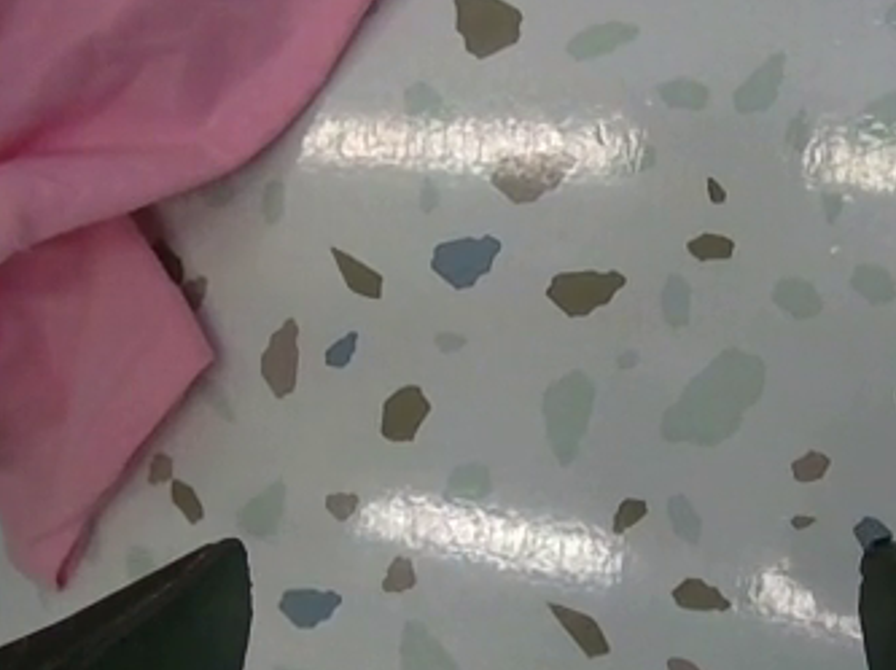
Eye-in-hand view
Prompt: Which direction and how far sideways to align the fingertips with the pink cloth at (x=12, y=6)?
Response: Something like 127 millimetres to the left.

